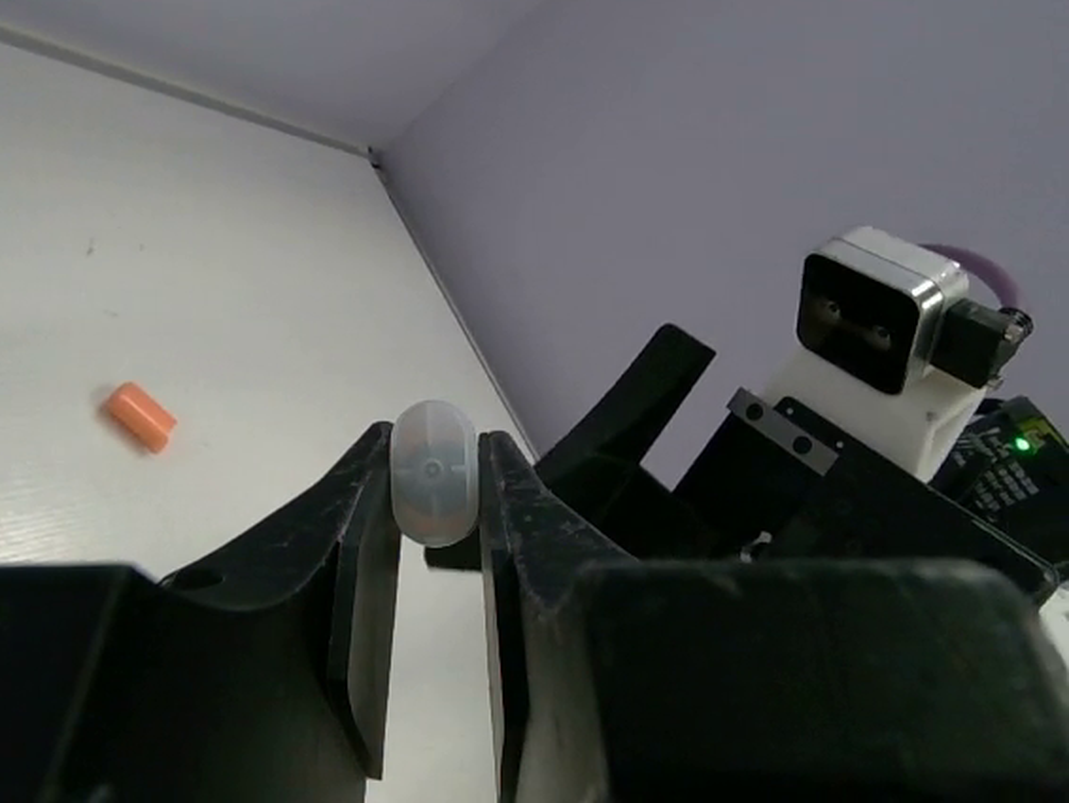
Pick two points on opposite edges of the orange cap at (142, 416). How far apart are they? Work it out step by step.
Physical size ~ 4.1 cm
Edge pixels: (116, 392), (167, 439)
Apparent size = sqrt((167 - 116)**2 + (439 - 392)**2) = 69 px
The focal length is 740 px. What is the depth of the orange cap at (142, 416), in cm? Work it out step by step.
Depth = focal length * physical size / apparent size = 740 * 4.1 / 69 = 44.0 cm
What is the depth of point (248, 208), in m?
0.676
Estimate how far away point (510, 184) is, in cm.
92.6
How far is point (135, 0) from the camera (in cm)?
62.7
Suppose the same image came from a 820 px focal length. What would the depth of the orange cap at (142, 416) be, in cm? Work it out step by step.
Depth = focal length * physical size / apparent size = 820 * 4.1 / 69 = 48.7 cm
